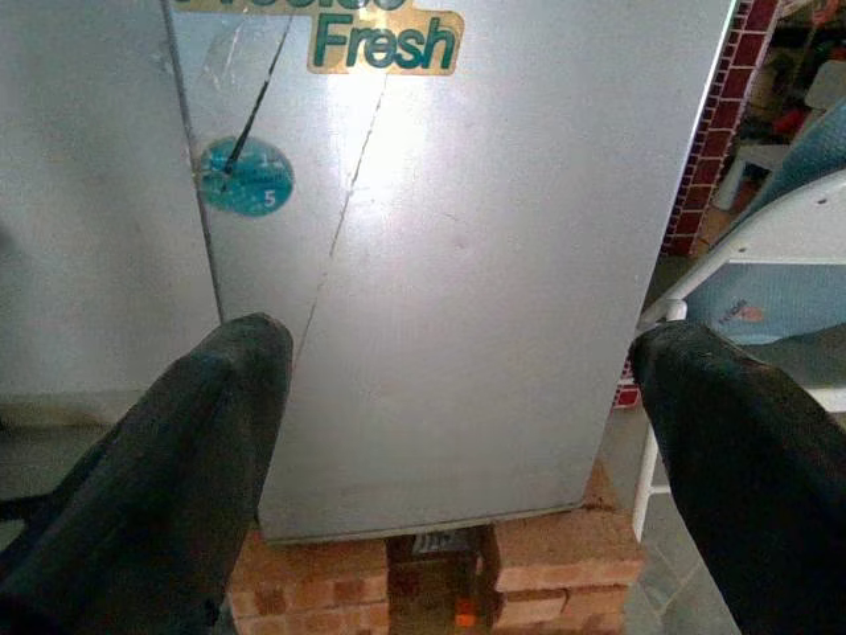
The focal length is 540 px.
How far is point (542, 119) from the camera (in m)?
0.47
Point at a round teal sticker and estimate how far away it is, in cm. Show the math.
Position in the image: (247, 176)
Edges: (201, 177), (294, 177)
Size in the image = 294 − 201 = 93 px
True size ≈ 7.7 cm
Distance from the camera = focal length × true size / size in the image = 540 × 7.7 / 93 = 44.7 cm
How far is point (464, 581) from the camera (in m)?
0.89
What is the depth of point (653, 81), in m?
0.47
